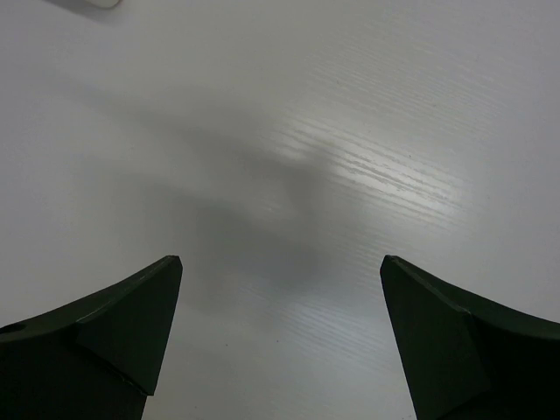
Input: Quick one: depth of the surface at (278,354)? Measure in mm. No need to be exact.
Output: 252
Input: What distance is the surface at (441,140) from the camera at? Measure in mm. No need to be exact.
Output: 222
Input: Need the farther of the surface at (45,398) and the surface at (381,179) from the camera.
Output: surface at (381,179)
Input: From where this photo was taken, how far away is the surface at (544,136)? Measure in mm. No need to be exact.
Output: 217
